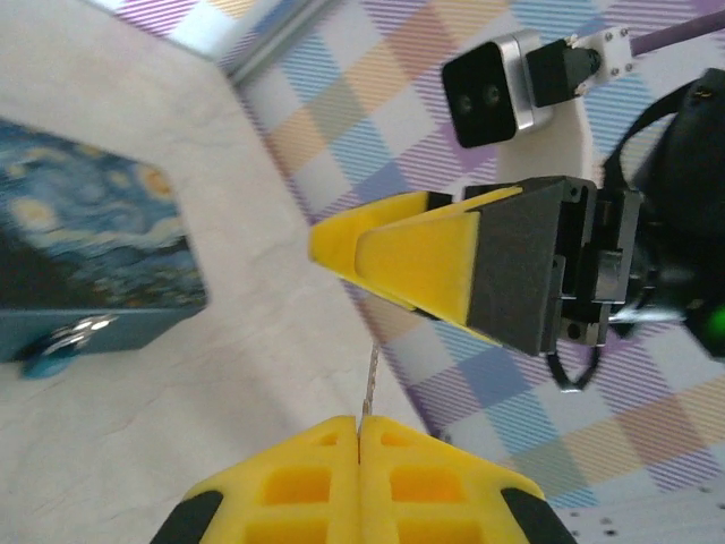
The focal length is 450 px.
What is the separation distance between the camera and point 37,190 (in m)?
0.256

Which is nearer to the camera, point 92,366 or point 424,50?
point 92,366

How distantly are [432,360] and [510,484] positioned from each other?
2.364ft

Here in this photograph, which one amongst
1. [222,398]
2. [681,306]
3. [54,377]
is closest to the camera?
[681,306]

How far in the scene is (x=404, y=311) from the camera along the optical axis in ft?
2.536

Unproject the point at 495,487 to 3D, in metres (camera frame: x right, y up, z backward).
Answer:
(0.020, -0.031, -0.064)

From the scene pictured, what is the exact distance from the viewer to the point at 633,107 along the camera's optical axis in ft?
2.031

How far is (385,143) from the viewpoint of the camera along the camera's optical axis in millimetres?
752

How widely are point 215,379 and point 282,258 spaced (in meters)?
0.240

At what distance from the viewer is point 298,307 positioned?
1.892 feet

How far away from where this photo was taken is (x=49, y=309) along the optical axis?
0.228m

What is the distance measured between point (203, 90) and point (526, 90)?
606 mm

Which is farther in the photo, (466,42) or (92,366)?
(466,42)

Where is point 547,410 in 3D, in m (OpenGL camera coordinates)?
(0.308, -0.221, -0.711)

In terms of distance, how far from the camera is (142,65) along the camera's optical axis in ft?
1.843

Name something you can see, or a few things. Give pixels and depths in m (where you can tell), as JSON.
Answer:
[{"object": "small dark-blue padlock", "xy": [49, 360], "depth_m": 0.264}, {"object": "thin silvery metal key", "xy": [372, 380]}]

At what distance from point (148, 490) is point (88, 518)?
0.136 ft

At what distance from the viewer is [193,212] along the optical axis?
496 mm
